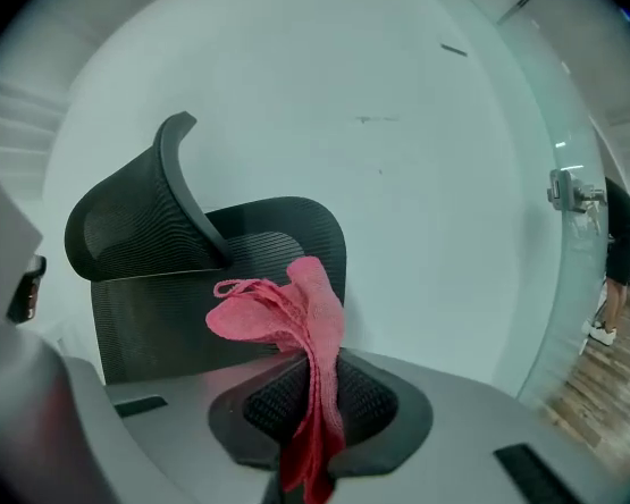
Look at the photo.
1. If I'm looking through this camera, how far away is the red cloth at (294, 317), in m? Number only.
0.100
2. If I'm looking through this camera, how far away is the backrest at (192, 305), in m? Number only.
0.183
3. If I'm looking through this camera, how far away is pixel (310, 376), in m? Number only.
0.088
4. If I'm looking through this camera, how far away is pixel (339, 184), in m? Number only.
0.263
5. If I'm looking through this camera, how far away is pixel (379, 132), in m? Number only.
0.249
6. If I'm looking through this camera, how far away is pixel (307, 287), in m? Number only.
0.100
